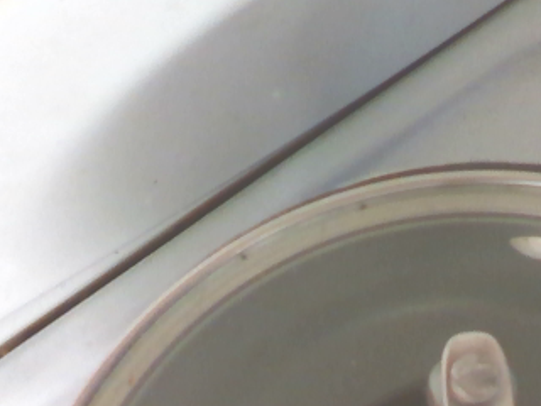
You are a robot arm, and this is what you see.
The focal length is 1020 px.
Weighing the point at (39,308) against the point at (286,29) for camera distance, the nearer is the point at (286,29).
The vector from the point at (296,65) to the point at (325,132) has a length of 4 cm.
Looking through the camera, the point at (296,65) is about 25 cm away.
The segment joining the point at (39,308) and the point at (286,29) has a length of 10 cm.
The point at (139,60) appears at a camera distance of 21 cm.
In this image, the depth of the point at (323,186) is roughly 28 cm.
